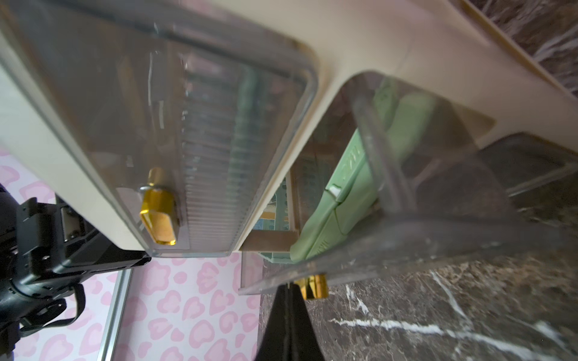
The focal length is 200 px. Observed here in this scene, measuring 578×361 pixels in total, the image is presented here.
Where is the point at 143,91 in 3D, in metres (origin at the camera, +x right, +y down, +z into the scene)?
(-0.038, -0.022, 0.053)

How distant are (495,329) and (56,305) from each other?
1.244ft

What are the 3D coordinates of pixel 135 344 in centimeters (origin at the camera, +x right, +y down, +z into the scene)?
(-42.4, 42.7, 56.6)

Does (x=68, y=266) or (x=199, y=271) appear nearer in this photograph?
(x=68, y=266)

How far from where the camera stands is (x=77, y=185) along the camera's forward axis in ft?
0.27

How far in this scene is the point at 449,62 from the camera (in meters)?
0.06

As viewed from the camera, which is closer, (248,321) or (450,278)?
(450,278)

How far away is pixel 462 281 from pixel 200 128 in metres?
0.20

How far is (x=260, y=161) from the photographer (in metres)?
0.08

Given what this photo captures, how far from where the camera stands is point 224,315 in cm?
65.3

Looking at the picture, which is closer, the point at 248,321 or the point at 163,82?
the point at 163,82

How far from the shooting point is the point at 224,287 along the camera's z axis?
67.0 centimetres

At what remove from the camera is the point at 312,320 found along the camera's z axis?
1.124 ft

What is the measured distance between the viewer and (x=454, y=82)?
0.06m

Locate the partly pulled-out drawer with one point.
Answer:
(454,200)

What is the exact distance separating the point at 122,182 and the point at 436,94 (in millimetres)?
119

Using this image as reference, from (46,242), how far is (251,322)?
0.65 m

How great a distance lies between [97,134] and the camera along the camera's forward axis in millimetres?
62
